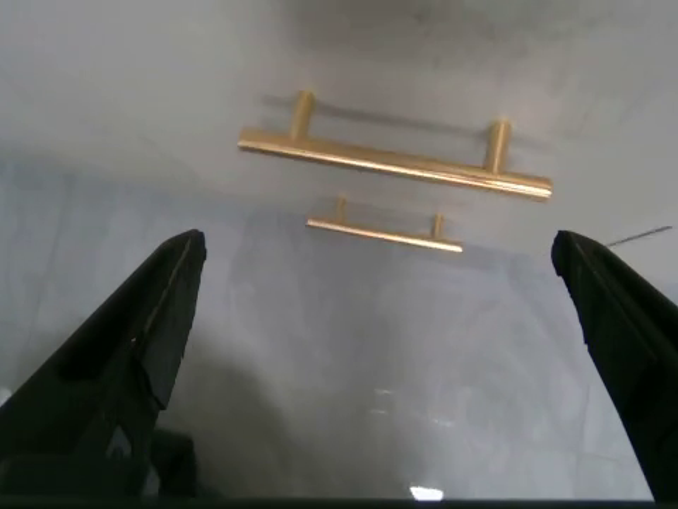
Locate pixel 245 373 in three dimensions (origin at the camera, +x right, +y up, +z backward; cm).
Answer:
(-13.1, -16.6, -64.3)

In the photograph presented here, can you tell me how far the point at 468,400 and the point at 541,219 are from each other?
33.8 centimetres

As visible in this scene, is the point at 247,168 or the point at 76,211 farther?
the point at 76,211

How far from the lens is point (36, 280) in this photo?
0.69 metres

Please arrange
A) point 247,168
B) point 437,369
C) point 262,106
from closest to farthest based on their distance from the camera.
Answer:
point 262,106 < point 247,168 < point 437,369

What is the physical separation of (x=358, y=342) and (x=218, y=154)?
0.36m

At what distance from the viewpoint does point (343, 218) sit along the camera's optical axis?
1.546 feet

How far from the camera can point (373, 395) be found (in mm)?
622

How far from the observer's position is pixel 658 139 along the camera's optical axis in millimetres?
193

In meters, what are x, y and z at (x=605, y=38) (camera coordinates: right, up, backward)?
(0.082, 0.067, -0.140)

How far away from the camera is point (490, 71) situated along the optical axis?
0.556 feet

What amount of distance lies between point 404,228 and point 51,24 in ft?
1.08

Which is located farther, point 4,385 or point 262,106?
point 4,385

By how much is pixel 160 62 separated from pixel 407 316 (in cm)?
47.4

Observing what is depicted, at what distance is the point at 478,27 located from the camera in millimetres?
147

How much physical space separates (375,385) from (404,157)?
0.46 metres

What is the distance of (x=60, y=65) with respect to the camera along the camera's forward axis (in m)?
0.25

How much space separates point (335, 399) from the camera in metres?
0.63

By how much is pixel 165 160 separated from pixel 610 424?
615mm

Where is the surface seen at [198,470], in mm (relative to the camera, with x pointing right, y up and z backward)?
(-198, -303, -650)

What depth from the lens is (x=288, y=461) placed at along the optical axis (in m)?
0.64

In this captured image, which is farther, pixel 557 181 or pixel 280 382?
pixel 280 382

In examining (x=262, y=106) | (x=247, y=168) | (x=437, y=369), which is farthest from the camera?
(x=437, y=369)
